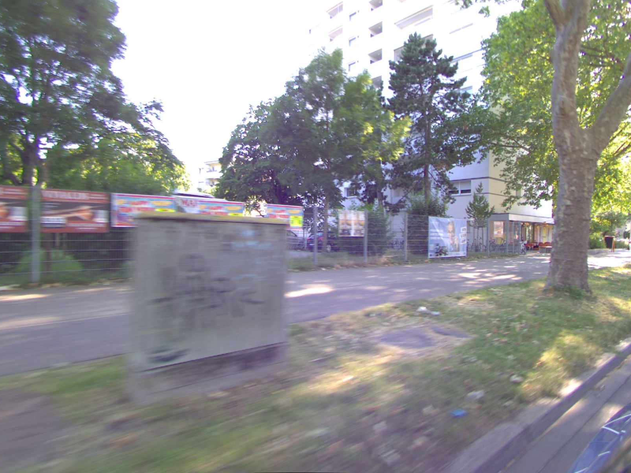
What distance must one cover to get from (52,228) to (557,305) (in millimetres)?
9569

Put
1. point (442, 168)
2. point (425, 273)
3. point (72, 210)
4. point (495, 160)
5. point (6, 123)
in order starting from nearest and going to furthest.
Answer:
1. point (72, 210)
2. point (6, 123)
3. point (425, 273)
4. point (442, 168)
5. point (495, 160)

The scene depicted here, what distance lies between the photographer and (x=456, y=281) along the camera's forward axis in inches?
401

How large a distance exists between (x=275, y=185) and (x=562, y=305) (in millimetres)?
31182

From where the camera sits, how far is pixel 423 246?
20.1 metres

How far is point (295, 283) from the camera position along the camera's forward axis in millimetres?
8798

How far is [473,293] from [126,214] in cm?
759

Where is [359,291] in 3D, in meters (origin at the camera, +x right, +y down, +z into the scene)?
(0.90, 1.09, 8.07)

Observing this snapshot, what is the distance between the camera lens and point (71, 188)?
367 inches

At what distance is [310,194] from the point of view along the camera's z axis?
36.3m

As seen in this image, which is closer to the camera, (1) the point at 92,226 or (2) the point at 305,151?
(1) the point at 92,226

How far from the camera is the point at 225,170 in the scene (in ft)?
109

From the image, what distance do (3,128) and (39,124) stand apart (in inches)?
39.4

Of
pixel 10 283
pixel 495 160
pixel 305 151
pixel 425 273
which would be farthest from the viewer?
pixel 495 160

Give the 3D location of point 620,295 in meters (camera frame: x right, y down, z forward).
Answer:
(6.39, 1.18, 8.46)

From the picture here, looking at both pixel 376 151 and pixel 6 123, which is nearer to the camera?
pixel 6 123

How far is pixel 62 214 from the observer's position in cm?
772

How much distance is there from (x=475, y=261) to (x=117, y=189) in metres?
14.0

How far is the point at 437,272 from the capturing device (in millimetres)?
12053

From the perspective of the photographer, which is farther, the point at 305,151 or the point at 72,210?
the point at 305,151

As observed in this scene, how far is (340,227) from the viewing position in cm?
1327

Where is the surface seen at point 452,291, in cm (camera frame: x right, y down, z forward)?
(284, 108, 823)

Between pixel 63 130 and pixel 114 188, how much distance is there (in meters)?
1.77
